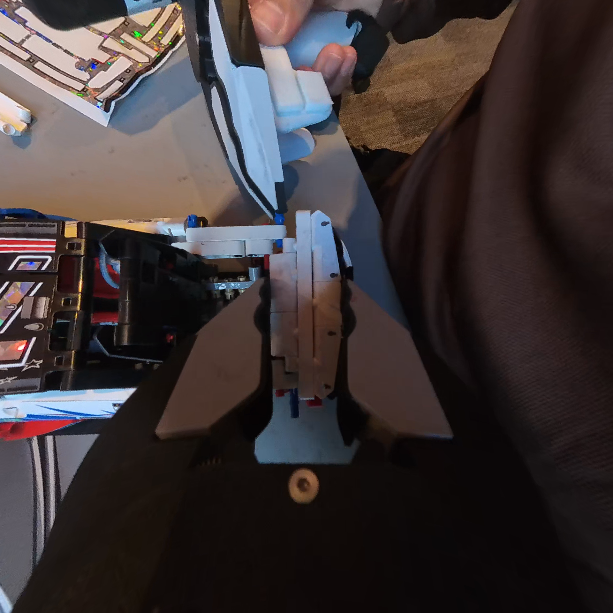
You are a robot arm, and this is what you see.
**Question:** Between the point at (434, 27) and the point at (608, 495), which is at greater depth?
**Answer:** the point at (434, 27)

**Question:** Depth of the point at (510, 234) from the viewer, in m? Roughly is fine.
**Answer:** 0.12 m

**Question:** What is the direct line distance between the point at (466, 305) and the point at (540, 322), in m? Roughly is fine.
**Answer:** 0.03 m

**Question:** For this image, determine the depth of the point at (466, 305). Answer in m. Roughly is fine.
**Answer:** 0.14 m

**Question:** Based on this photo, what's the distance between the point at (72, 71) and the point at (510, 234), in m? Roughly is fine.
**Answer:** 0.33 m

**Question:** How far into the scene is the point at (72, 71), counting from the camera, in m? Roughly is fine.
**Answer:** 0.20 m

